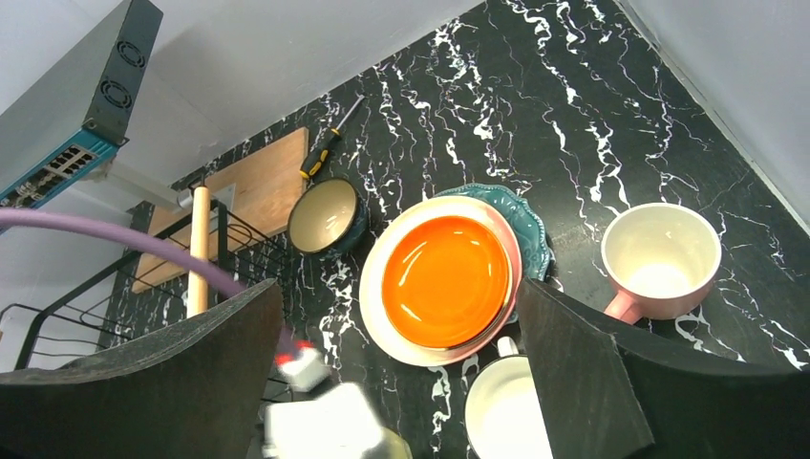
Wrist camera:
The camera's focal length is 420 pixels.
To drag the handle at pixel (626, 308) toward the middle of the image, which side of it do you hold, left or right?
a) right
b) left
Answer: b
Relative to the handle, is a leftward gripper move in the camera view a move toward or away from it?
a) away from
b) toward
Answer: a
